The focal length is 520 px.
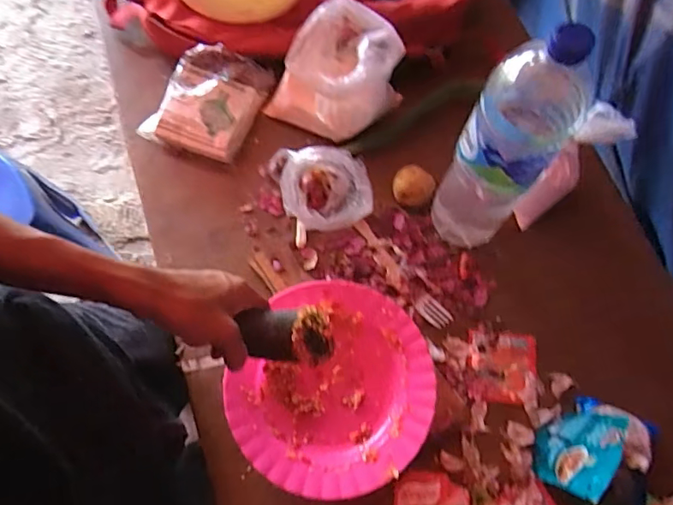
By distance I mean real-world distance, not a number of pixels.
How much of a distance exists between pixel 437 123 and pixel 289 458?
1.550 ft

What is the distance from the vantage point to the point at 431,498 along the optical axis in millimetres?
548

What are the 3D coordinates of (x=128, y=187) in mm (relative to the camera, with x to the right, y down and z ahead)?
(-602, -187, 1488)

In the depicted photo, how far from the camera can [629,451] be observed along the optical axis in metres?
0.552

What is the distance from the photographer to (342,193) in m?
0.655

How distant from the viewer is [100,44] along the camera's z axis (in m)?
1.647

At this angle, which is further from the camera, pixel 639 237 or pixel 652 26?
pixel 652 26

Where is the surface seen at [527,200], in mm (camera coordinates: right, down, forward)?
(237, -64, 640)

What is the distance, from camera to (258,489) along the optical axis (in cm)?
55.3

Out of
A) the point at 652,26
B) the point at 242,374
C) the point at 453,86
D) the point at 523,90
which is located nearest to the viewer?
the point at 523,90

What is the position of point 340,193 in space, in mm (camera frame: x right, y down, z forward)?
(5, -75, 656)

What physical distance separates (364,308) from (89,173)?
1.236 meters

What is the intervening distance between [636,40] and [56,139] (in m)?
1.509

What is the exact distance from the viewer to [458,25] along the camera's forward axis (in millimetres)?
711

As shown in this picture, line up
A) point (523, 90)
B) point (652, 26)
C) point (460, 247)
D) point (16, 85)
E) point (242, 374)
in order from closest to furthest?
point (523, 90)
point (242, 374)
point (460, 247)
point (652, 26)
point (16, 85)

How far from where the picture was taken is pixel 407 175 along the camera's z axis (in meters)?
0.641

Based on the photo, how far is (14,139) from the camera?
1.537 m

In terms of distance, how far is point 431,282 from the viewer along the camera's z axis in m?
0.638

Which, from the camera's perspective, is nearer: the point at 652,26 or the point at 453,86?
the point at 453,86

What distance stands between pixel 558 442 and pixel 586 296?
0.204 metres

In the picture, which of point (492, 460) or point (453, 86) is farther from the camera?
point (453, 86)

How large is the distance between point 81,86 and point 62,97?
0.066m

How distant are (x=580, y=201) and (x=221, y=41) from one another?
0.522 meters
